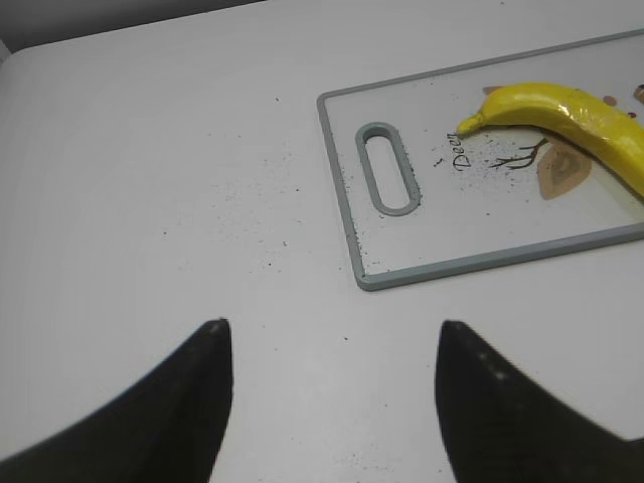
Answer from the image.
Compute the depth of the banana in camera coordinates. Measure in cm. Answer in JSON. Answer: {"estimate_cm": 40.1}
